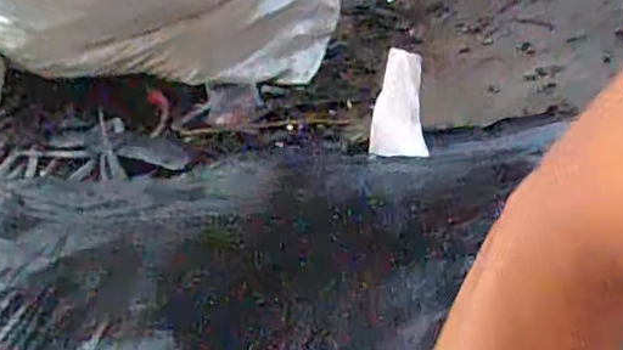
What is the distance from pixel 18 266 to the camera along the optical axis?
78.0cm

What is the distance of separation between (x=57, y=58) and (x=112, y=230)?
0.386 m

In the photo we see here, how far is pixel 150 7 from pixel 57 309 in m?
0.412

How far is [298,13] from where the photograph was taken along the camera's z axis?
1.055 m

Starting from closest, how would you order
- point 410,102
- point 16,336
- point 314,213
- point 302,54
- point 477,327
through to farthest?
point 477,327 → point 16,336 → point 314,213 → point 410,102 → point 302,54

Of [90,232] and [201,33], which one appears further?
[201,33]

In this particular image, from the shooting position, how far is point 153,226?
79.0 centimetres

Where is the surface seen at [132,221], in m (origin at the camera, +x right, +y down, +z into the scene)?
(-0.200, 0.054, 0.802)

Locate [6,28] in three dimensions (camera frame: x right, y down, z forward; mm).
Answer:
(-437, -211, 1056)

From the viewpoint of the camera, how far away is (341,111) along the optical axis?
0.975 metres

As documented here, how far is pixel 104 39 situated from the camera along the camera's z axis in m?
0.994

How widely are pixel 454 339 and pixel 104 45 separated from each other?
0.826 m

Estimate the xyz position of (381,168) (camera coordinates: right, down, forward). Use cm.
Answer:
(8.5, -0.7, 82.1)

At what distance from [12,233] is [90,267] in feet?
0.448

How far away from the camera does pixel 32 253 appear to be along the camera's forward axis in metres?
0.791

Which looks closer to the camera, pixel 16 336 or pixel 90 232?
pixel 16 336

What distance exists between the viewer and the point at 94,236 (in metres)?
0.801

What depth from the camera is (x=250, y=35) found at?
3.286ft

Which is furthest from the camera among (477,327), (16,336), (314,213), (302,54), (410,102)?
(302,54)

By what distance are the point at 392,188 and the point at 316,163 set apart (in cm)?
9.5

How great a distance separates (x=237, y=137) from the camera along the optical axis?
914 millimetres

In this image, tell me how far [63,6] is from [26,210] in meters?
0.287

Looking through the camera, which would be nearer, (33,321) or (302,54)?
(33,321)
